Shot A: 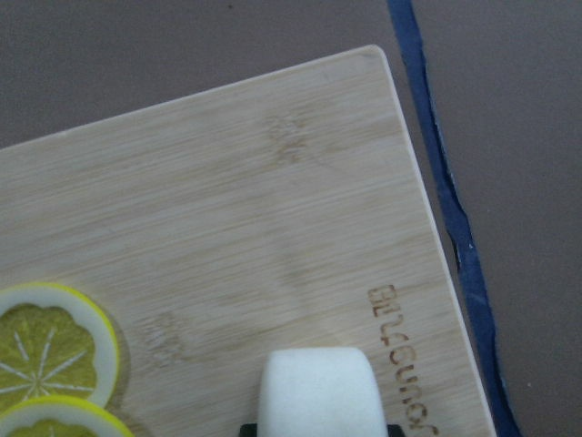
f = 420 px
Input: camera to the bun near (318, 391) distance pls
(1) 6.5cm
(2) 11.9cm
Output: 2
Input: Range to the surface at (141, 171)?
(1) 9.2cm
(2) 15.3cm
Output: 2
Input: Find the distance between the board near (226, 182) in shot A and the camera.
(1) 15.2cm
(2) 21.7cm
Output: 1
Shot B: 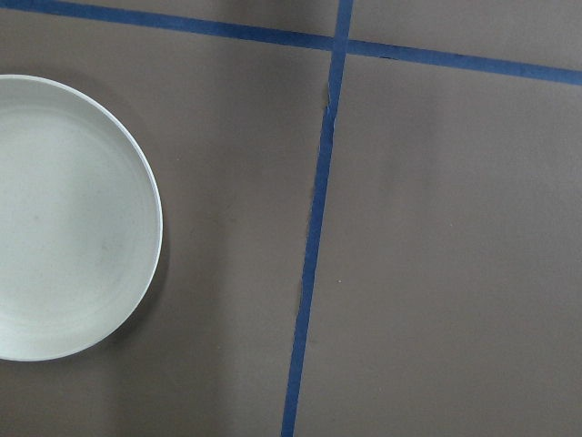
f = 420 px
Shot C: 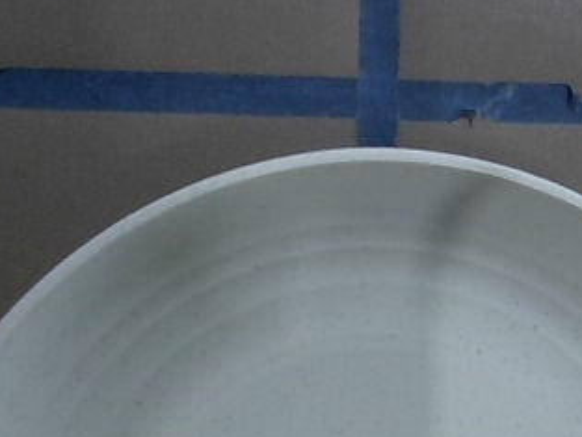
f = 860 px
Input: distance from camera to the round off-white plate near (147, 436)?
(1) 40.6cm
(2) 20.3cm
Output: 2
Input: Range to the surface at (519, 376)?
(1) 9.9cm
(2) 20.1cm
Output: 2
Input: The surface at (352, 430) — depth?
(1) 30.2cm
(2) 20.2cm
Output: 2
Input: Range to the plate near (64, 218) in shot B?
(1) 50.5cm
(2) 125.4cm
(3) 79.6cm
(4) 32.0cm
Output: 4
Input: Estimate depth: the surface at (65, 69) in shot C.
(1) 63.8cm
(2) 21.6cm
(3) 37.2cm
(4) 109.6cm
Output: 2
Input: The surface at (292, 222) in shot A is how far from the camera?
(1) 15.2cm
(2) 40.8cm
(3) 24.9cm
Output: 1
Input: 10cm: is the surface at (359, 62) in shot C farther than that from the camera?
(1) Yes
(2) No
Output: 1
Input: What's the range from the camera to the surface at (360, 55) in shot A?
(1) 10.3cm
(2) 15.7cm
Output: 2
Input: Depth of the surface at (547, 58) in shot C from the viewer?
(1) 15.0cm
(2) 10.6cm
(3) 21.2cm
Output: 3
